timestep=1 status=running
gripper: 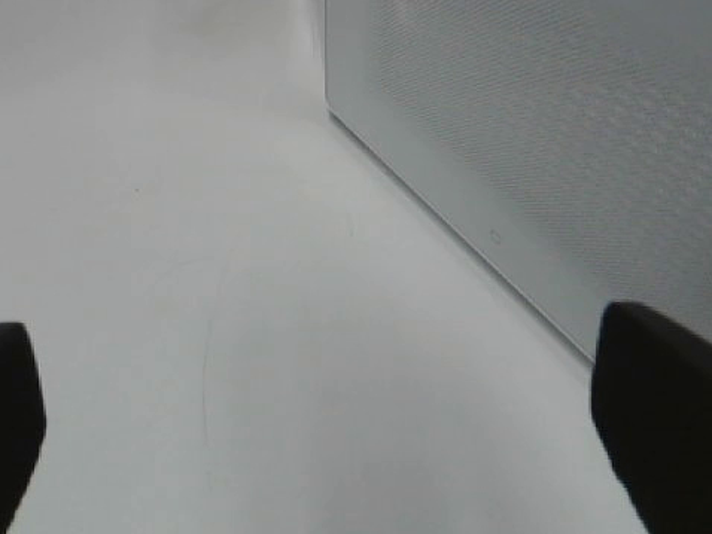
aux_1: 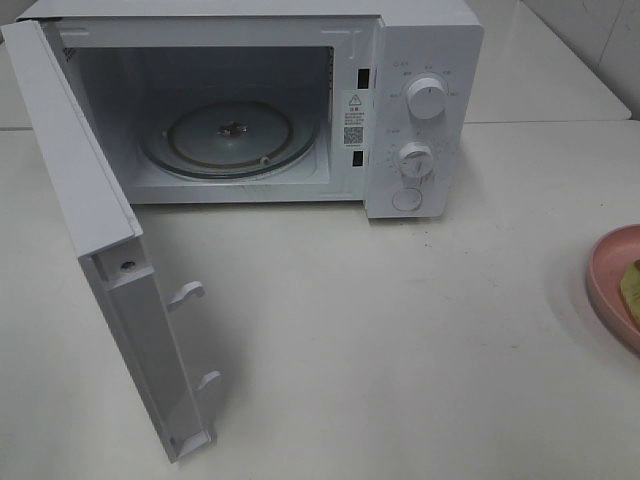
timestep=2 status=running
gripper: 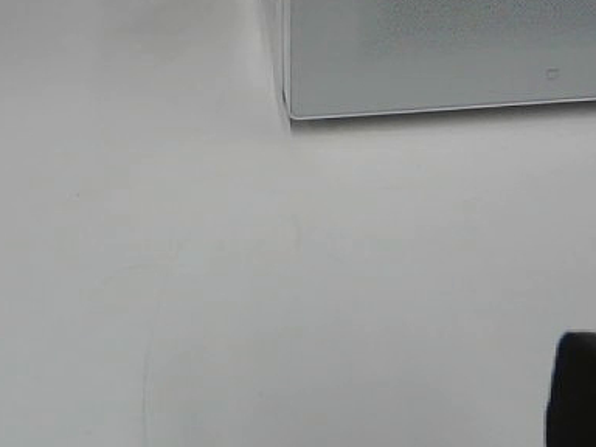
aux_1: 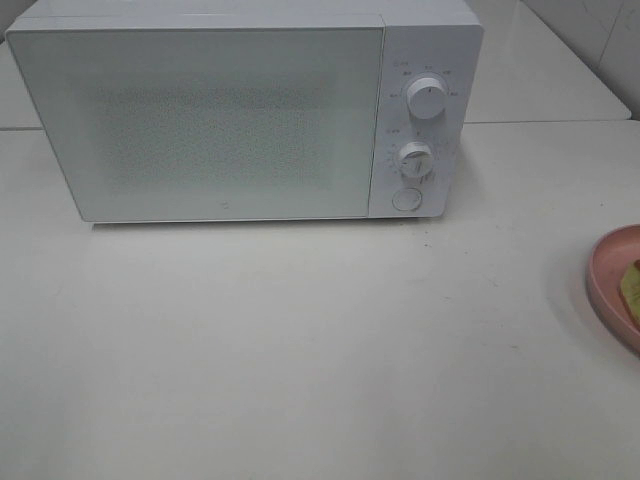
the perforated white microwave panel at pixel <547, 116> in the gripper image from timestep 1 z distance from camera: 34.7cm
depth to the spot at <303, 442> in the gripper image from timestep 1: 38.8cm
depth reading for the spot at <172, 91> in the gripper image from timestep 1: 55.9cm
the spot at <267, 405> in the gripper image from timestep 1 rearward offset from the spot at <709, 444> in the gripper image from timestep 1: 30.4cm
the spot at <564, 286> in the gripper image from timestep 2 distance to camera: 44.6cm
